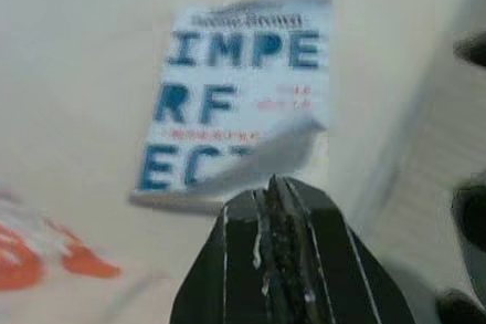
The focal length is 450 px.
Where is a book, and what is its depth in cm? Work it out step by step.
Pixel: (241, 113)
Edge pixels: (157, 99), (328, 104)
Apparent size = √((328 − 157)² + (104 − 99)²) = 171 px
Actual size ≈ 13.4 cm
Distance = focal length × actual size ÷ apparent size = 450 × 13.4 ÷ 171 = 35.3 cm
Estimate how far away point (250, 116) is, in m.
0.342
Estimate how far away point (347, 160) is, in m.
0.340
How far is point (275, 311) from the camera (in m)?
0.066
